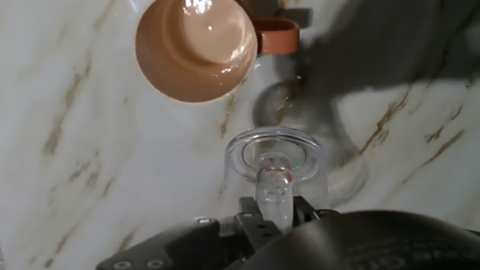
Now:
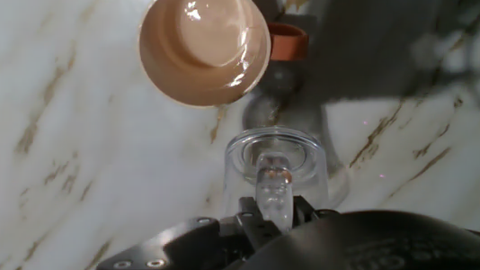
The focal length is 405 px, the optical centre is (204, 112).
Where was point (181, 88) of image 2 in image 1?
[182, 87]
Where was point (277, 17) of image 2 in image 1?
[277, 12]
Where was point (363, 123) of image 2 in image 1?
[371, 111]
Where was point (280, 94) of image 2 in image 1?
[288, 84]
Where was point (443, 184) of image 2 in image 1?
[459, 168]
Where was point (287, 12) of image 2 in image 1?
[286, 6]
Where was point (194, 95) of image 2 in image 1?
[194, 93]
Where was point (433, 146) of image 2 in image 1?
[446, 129]
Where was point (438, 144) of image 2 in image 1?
[450, 128]
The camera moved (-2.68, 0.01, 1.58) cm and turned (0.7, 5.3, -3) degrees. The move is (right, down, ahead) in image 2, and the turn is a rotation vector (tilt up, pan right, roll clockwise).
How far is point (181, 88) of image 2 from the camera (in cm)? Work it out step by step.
Same point in image 1: (182, 87)
Lens distortion: small
Without the rotation = (182, 87) rotated by (-0.7, -5.3, 3) degrees = (145, 90)
Disparity in x = 145 - 181 = -36 px
Pixels from centre = 145 - 204 = -59 px
Depth = (focal length * move right - pixels from centre * move ahead) / disparity = (405 * (-2.68) - (-59) * 1.58) / (-36) = (-1085.4 - (-93.22)) / (-36) = -992.18 / (-36) = 27.6 cm
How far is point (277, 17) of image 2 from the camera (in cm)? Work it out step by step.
Same point in image 1: (277, 12)
Lens distortion: small
Without the rotation = (277, 12) rotated by (-0.7, -5.3, 3) degrees = (244, 21)
Disparity in x = 244 - 277 = -33 px
Pixels from centre = 244 - 204 = 40 px
Depth = (focal length * move right - pixels from centre * move ahead) / disparity = (405 * (-2.68) - 40 * 1.58) / (-33) = (-1085.4 - 63.2) / (-33) = -1148.6 / (-33) = 34.8 cm
